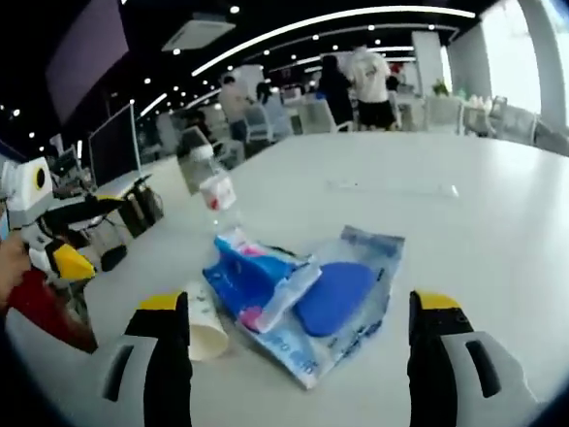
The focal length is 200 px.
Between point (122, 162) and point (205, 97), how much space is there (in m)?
5.362

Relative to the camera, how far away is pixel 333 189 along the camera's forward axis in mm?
454

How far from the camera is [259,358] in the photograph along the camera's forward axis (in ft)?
0.580

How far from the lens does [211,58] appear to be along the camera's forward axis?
361.1 centimetres

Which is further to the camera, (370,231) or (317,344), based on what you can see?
(370,231)

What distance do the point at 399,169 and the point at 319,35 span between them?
5355 mm

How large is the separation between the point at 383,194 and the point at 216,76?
5.915 metres

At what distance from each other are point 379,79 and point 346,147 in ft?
6.228

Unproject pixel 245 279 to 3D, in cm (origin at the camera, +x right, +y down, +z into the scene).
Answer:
(-4.5, 7.5, 22.4)

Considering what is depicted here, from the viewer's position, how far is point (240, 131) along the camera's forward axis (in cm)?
293.6

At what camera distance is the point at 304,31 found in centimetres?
346.8

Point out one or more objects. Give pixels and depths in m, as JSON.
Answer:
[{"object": "bag", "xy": [356, 286], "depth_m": 0.217}, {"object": "tissue pack", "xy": [260, 276], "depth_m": 0.210}, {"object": "bottle", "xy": [207, 184], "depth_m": 0.335}, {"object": "cup", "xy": [205, 320], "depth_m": 0.171}]

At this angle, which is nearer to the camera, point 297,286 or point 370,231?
point 297,286

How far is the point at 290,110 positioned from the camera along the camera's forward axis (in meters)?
3.061

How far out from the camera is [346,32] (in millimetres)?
3495

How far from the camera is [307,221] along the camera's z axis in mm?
374

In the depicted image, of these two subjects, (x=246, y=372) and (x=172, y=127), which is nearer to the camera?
(x=246, y=372)

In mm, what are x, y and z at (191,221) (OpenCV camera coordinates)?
(-236, 23, 484)
